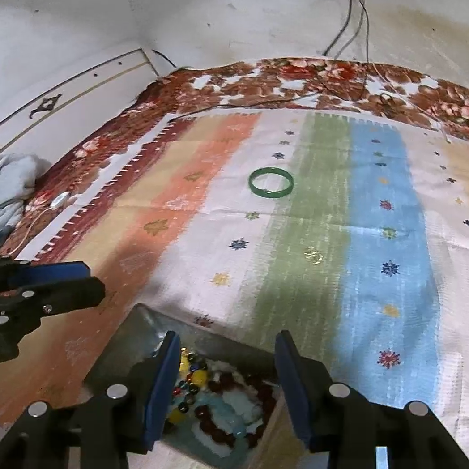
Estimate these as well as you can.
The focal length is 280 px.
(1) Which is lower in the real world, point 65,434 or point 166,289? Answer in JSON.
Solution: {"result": "point 166,289"}
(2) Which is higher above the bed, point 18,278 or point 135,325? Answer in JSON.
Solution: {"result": "point 18,278"}
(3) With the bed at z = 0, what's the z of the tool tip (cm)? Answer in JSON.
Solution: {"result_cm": 12.5}
